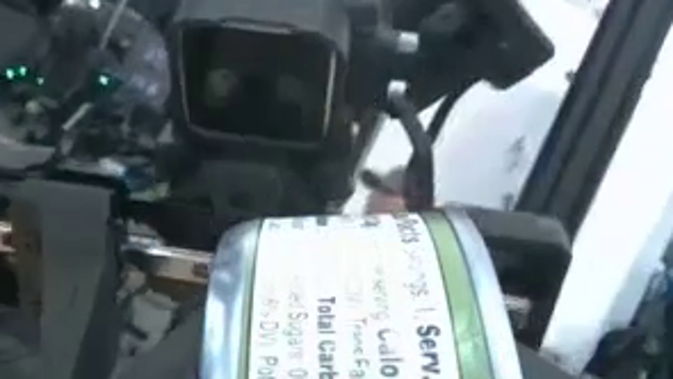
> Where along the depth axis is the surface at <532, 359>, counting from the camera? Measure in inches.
about 3.4 in
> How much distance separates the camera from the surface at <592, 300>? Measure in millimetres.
about 4093 mm
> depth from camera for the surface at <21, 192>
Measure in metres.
about 0.206 m
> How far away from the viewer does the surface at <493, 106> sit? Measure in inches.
about 189.8 in
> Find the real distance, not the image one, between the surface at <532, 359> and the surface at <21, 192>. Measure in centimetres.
about 16.5 cm
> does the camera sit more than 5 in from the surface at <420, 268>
no
